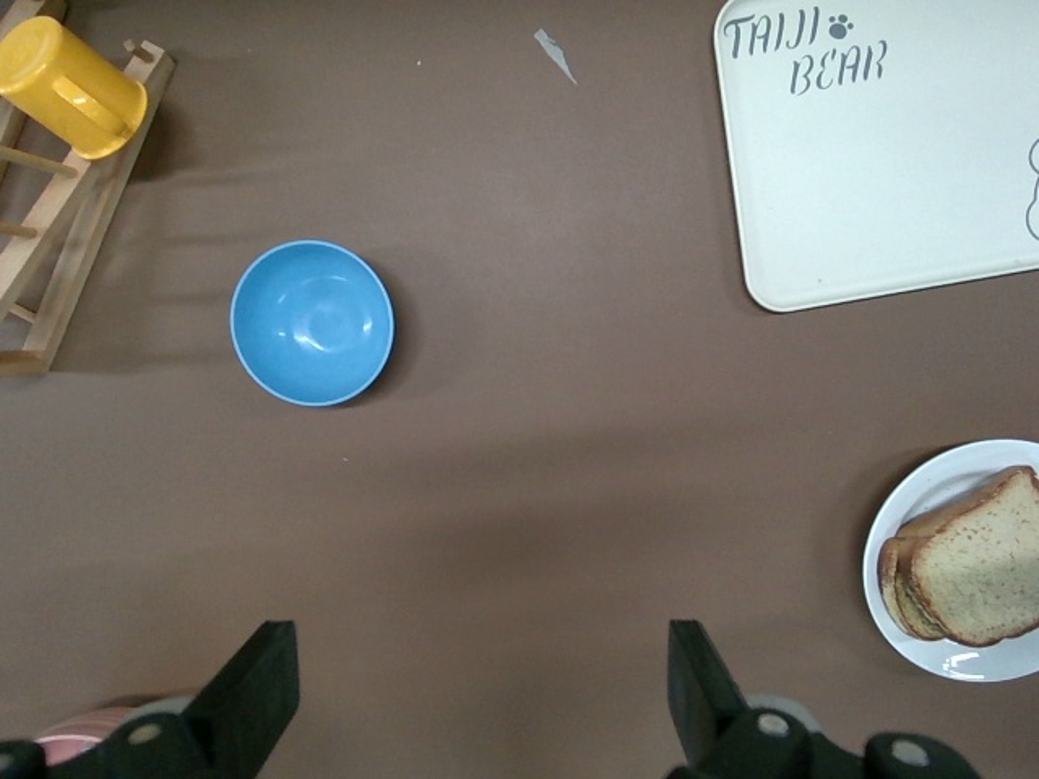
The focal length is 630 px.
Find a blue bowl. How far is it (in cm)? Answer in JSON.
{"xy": [312, 312], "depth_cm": 54.9}
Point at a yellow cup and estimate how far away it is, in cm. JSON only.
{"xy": [56, 77], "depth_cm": 44.1}
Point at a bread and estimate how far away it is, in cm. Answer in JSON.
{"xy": [958, 572], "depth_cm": 52.5}
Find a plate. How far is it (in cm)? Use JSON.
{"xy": [947, 477], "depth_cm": 54.1}
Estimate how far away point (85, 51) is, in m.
0.459
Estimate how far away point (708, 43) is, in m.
0.525
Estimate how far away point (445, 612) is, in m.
0.587
